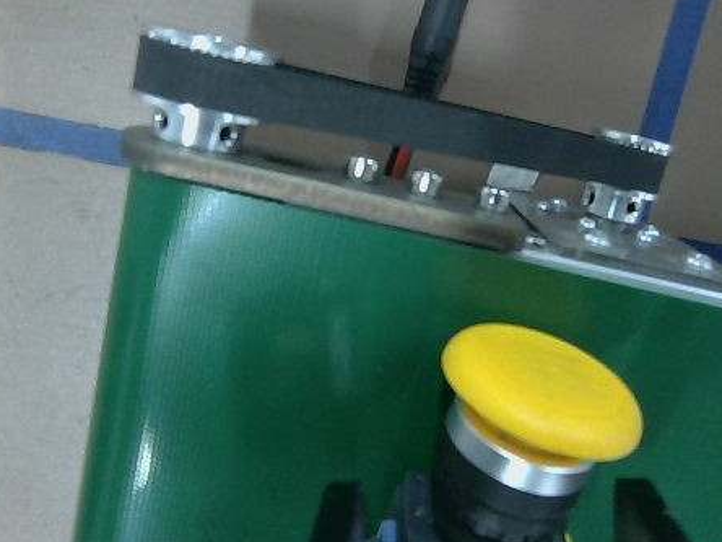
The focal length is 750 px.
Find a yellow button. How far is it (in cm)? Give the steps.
Position in the image: (540, 389)
Edges: (447, 344), (637, 439)
Size in the image = √((637 - 447)² + (439 - 344)²) = 212 px
True size ≈ 4.0 cm
Distance from the camera = focal length × true size / size in the image = 750 × 4.0 / 212 = 14.2 cm
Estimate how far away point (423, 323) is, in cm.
15.6
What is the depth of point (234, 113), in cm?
14.4
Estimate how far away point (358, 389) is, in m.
0.158
